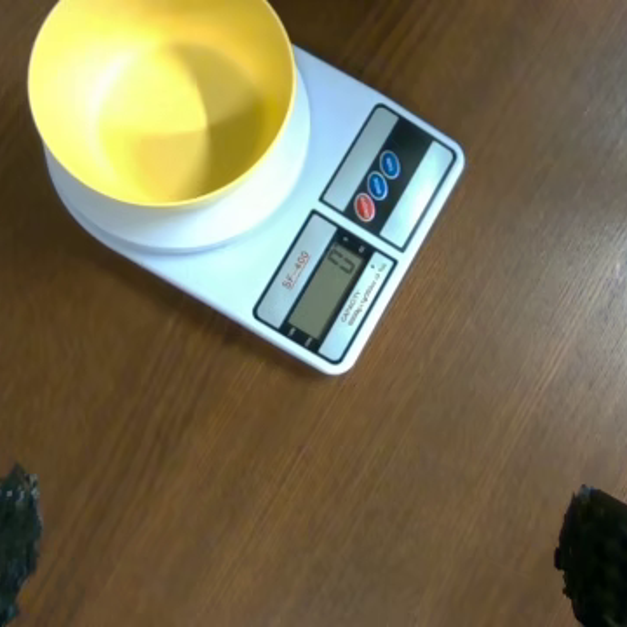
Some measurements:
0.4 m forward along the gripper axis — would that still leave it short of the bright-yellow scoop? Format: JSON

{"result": false}

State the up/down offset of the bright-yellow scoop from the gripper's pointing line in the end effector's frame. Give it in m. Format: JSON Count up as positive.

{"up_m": 0.054}

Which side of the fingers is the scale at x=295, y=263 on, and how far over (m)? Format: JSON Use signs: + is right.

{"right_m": -0.007}

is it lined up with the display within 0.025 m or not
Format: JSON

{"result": false}

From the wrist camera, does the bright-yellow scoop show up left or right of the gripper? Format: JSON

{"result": "left"}

